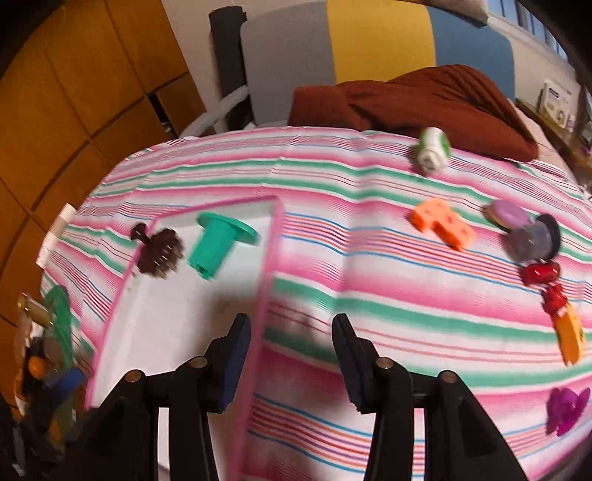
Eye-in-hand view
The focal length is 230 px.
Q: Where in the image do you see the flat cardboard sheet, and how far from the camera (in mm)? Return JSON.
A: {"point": null, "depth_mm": null}
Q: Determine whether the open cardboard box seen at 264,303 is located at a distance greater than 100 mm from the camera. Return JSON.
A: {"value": null}
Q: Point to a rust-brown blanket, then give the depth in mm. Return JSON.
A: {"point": [426, 104], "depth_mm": 283}
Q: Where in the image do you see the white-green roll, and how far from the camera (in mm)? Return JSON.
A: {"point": [433, 148], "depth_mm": 220}
